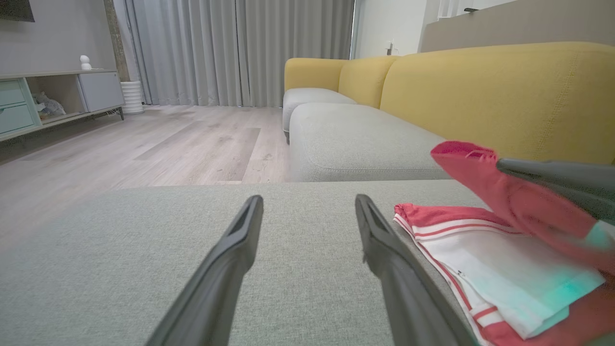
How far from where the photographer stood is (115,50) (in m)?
2.452

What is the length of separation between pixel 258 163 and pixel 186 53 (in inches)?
104.64

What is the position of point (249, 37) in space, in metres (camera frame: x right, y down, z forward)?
(-0.770, -1.946, 3.090)

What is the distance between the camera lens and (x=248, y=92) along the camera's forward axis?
3378 mm

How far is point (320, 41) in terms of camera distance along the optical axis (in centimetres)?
318.6

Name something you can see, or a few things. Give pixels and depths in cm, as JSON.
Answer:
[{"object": "garment", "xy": [504, 269], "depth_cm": 19.5}]

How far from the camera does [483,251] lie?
0.711 ft

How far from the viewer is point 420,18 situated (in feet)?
5.209

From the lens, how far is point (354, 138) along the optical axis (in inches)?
28.17

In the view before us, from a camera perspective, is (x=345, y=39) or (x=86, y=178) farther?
(x=345, y=39)

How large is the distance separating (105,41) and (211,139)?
1.965 metres

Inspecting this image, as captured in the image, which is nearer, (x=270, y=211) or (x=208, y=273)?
(x=208, y=273)

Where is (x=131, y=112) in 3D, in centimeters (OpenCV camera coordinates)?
(-203.2, -81.6, 264.7)

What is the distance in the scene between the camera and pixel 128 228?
11.03 inches

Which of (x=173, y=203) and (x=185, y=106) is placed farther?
(x=185, y=106)

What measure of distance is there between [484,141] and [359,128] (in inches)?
15.44

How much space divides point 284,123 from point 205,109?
183.8cm

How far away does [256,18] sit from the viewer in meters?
2.999
